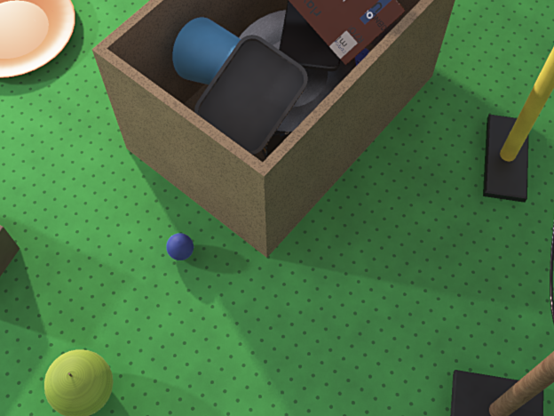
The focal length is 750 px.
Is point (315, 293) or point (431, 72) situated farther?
point (431, 72)

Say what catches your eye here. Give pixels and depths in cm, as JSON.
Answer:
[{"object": "cup", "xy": [201, 50], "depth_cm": 92.1}, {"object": "tray", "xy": [252, 93], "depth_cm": 90.0}, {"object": "ball", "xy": [179, 246], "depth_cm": 95.5}]

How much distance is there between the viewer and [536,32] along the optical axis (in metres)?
1.151

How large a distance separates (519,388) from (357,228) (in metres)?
0.316

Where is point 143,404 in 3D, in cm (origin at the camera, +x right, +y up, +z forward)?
(-16.0, -23.5, 90.1)

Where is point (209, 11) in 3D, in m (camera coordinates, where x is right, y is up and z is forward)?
(-0.089, 0.261, 0.995)

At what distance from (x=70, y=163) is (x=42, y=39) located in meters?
0.225

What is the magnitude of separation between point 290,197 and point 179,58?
225mm

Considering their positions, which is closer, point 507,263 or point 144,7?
point 144,7

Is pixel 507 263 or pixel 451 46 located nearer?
pixel 507 263

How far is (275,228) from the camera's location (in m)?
0.935

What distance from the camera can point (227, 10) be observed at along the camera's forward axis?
3.382 feet

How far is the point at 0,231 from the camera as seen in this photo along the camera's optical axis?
0.929m

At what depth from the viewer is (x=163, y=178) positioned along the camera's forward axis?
103.9 centimetres

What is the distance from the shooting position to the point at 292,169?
85.0 cm

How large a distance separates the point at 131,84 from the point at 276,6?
36.7 cm

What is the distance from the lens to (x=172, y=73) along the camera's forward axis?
1.014 metres

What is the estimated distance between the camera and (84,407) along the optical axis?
0.846 metres
